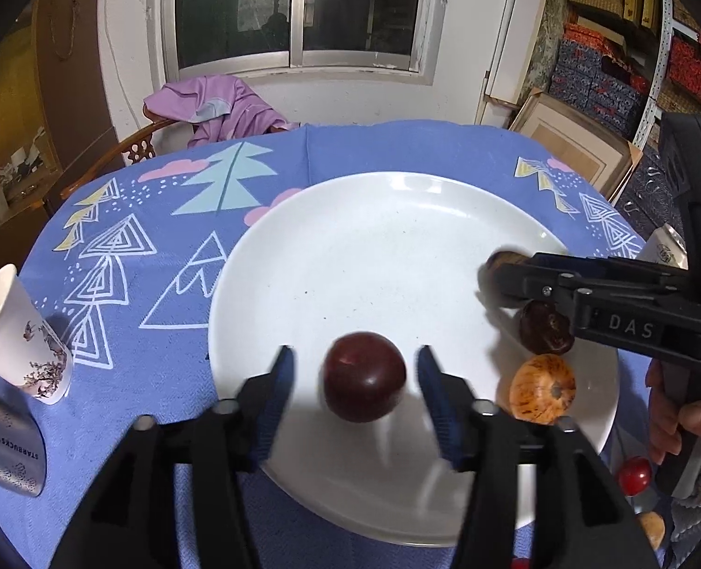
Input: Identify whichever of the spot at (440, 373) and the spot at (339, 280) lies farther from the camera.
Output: The spot at (339, 280)
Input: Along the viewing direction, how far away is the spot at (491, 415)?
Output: 6.7 cm
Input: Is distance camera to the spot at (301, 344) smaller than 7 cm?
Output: Nope
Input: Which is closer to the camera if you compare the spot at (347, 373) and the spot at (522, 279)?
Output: The spot at (347, 373)
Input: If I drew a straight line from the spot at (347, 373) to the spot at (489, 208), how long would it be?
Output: 19.4 cm
